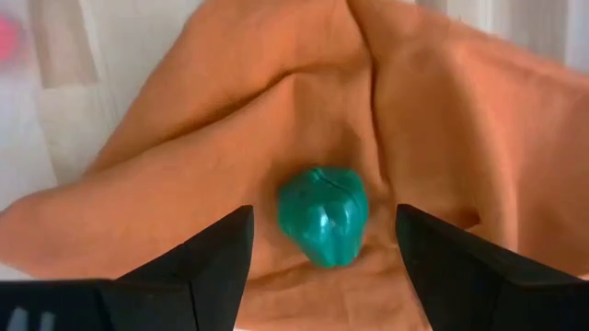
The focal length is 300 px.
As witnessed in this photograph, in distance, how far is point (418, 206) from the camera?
174mm

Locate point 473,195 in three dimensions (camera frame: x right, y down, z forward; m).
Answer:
(0.088, 0.015, 0.152)

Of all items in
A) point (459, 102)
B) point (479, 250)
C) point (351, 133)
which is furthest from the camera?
point (351, 133)

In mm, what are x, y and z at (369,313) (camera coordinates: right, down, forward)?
(43, 94, 188)

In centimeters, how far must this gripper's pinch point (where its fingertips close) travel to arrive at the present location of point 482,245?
5.0

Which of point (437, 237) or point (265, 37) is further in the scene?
point (265, 37)

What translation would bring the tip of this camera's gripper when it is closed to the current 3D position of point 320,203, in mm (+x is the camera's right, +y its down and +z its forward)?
(-1, 0, 36)

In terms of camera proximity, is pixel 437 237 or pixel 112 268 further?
pixel 112 268

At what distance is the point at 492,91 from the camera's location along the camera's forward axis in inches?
5.76

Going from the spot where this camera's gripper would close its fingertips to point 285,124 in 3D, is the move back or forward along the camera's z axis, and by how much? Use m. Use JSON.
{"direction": "forward", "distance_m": 0.045}

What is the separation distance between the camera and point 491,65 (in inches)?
5.85

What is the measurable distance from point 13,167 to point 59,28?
3.39 inches

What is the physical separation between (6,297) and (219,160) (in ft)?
0.370

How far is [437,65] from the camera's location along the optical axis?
0.464 feet

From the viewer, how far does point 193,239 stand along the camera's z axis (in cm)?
7.7

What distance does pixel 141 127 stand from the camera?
14.4cm

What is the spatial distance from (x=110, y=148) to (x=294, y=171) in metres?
0.095

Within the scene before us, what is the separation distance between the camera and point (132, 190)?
0.143 m

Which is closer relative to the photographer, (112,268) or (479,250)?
(479,250)

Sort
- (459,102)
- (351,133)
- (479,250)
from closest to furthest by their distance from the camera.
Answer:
(479,250)
(459,102)
(351,133)

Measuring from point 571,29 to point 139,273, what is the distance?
0.242m

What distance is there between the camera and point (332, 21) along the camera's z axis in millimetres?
144

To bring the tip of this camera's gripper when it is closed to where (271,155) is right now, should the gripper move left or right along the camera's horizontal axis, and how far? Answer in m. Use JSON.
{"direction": "left", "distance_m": 0.026}

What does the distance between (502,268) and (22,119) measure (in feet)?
0.763

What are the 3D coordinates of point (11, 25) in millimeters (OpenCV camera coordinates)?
(-151, -73, 155)

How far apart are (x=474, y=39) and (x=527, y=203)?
0.110 metres

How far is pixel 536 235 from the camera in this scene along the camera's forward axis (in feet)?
0.617
